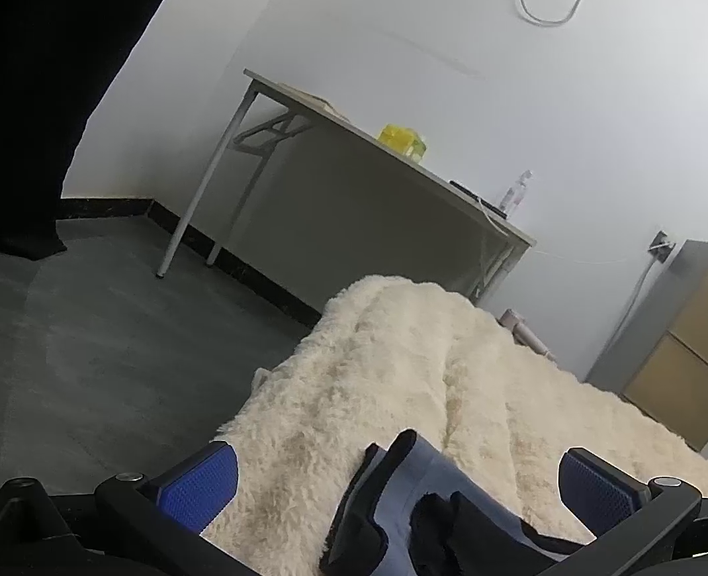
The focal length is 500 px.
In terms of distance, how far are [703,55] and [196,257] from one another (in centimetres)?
213.8

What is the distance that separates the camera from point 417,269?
68.63 inches

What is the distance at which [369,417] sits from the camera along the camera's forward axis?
0.357 m

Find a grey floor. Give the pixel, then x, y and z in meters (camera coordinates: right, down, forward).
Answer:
(51,359), at (-0.661, 0.138, 0.933)

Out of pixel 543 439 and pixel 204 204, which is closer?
pixel 543 439

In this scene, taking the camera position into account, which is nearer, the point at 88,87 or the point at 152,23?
the point at 88,87

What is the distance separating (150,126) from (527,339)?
152.3 cm

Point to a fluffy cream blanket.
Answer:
(415, 352)

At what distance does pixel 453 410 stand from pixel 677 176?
1.584 metres

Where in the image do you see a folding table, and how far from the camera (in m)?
(349, 127), 1.340 m

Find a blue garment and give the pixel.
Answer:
(399, 551)

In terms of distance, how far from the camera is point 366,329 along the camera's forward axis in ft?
1.749

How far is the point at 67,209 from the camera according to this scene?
151.6 centimetres

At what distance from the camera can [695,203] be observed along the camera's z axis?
1.493 m

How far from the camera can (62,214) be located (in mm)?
1504

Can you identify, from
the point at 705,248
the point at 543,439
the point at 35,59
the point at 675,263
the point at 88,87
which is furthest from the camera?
the point at 675,263

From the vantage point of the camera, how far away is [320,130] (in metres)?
1.774

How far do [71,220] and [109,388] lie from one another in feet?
2.882

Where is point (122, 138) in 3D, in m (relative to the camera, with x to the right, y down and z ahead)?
(-0.826, -0.542, 1.581)

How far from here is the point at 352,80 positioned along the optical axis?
1735mm

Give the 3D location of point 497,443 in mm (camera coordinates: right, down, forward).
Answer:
(138, 150, 453)
